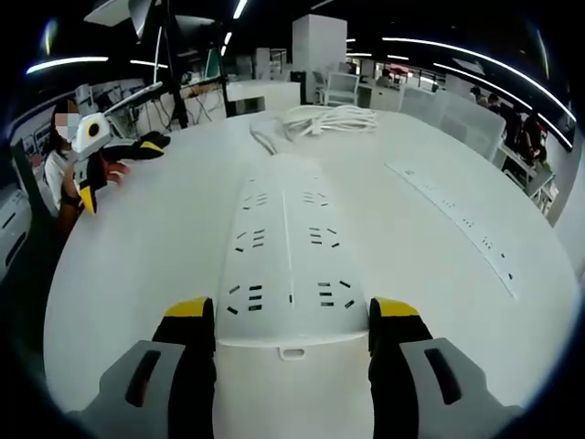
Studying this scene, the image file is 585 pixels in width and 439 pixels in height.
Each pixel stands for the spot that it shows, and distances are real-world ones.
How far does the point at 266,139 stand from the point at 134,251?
308mm

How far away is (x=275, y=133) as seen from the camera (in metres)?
0.391

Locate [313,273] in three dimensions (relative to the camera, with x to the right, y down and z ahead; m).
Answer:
(0.013, 0.034, 0.119)

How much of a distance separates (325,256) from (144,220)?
0.742ft

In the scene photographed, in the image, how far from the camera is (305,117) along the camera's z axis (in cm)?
37.0

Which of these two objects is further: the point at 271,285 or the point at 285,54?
the point at 285,54

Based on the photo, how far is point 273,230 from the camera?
14.4 centimetres

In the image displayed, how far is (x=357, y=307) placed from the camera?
105mm

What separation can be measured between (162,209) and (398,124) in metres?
0.674

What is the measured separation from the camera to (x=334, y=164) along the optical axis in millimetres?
282

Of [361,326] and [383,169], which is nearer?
[361,326]

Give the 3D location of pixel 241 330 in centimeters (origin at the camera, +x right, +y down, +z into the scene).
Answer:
(-2.7, 6.0, 8.8)

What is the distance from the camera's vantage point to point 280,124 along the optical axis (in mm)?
435

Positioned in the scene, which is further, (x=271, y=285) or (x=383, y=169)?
(x=383, y=169)

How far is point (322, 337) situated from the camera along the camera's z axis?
0.090 meters

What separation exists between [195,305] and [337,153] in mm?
304

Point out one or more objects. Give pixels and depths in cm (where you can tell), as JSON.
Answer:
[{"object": "long flat socket panel", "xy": [457, 224], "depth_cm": 18.5}, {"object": "strip", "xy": [288, 247], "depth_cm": 13.1}, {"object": "coiled cable", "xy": [334, 117]}, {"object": "white charger", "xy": [265, 137], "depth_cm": 37.3}]

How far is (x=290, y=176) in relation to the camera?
19.8 centimetres
